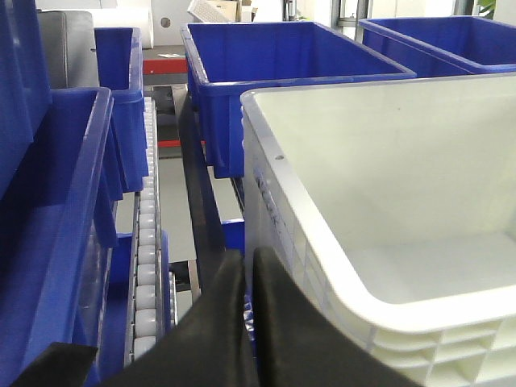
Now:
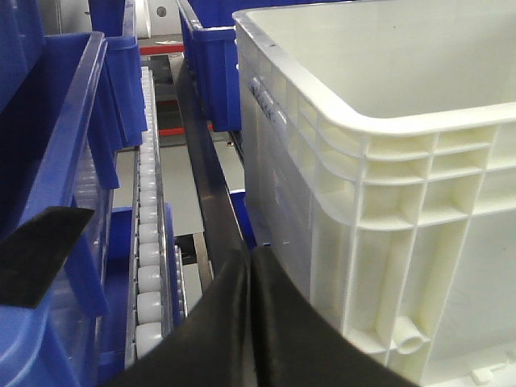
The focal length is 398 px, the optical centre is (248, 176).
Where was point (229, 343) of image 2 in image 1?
on the gripper
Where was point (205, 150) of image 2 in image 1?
[205, 203]
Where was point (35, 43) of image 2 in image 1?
[41, 99]
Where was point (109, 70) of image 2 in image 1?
[114, 124]
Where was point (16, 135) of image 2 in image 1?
[17, 185]
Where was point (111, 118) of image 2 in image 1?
[113, 170]
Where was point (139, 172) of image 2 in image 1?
[139, 223]
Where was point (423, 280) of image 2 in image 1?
out of view
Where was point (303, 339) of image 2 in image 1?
on the gripper
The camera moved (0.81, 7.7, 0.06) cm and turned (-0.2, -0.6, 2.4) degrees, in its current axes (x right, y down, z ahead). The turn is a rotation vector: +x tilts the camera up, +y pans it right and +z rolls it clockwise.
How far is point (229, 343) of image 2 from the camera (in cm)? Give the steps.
Match in image 1: it moves with the camera, so can't triangulate
Depth by eye: about 7.1 cm
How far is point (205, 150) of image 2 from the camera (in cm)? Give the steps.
Match in image 1: (205, 203)
Lens distortion: small
Corrected for the turn = (205, 203) rotated by (0.2, 0.6, -2.4) degrees = (210, 203)
Shift in y = 203 - 150 = 53 px
Pixels from centre = 203 - 176 = 27 px
Depth = (focal length * move down - pixels from centre * move ahead) / shift = (398 * 7.7 - 27 * 0.06) / 53 = (3064.6 - 1.62) / 53 = 3062.98 / 53 = 57.8 cm
